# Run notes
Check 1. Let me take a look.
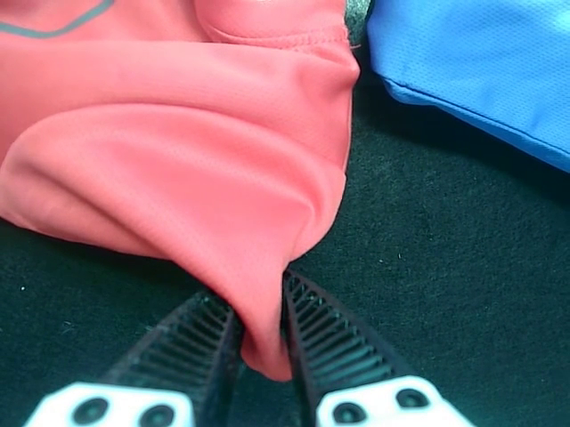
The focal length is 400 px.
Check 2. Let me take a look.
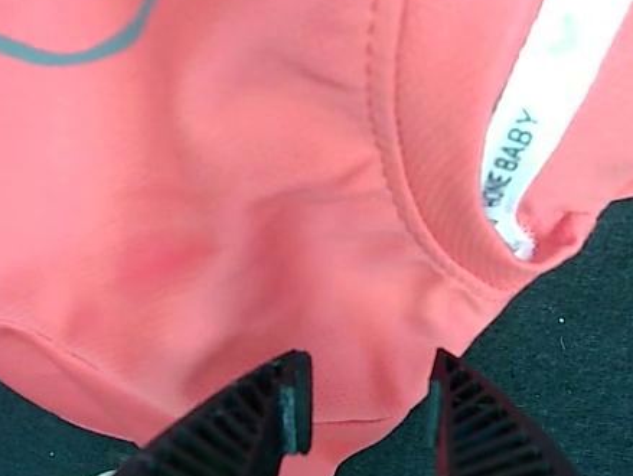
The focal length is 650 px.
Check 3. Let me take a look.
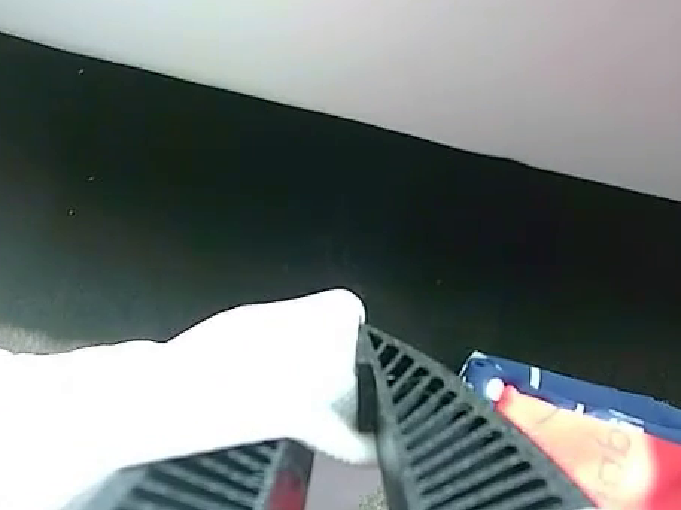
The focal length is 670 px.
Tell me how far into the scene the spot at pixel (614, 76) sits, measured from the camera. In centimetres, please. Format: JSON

{"result_cm": 39.3}

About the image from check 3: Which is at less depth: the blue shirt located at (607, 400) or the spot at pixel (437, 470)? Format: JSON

{"result": "spot at pixel (437, 470)"}

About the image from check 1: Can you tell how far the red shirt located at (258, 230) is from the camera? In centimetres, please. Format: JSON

{"result_cm": 12.8}

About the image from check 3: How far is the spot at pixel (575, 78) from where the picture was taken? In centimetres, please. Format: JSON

{"result_cm": 40.0}

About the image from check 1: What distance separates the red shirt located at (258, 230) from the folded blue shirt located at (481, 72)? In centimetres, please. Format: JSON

{"result_cm": 10.1}

